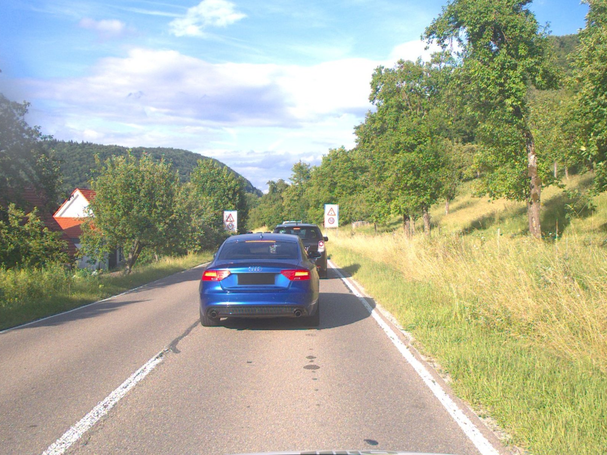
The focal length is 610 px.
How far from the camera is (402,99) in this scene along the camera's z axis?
95.0 ft

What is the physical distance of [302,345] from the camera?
25.8 ft

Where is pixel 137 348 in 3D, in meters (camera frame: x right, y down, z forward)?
(-2.12, 1.47, 7.85)

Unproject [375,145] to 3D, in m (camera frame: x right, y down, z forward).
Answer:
(3.96, -4.34, 33.86)

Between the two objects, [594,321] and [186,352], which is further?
[186,352]

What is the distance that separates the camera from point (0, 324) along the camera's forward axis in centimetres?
1030

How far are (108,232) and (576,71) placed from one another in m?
26.3

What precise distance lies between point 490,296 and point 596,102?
14.1 ft

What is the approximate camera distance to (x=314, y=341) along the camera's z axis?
8193mm

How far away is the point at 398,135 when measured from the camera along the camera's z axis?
28482 millimetres

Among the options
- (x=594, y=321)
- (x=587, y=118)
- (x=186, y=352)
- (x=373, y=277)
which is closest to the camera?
(x=594, y=321)

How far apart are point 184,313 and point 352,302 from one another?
336 centimetres

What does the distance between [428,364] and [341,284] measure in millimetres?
9282

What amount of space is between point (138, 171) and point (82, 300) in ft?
68.3

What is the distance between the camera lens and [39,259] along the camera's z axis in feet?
107

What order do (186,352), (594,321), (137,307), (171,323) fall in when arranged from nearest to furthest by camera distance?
(594,321) < (186,352) < (171,323) < (137,307)

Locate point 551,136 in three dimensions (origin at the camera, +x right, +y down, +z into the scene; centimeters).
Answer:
(1153, -403, 2819)

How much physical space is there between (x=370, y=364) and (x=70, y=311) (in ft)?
25.9

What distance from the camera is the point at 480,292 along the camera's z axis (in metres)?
9.96

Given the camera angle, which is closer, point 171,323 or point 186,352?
point 186,352

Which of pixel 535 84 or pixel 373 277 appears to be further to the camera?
pixel 373 277

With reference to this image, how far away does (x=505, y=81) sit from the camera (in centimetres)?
1495

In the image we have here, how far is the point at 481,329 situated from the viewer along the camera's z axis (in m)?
7.73
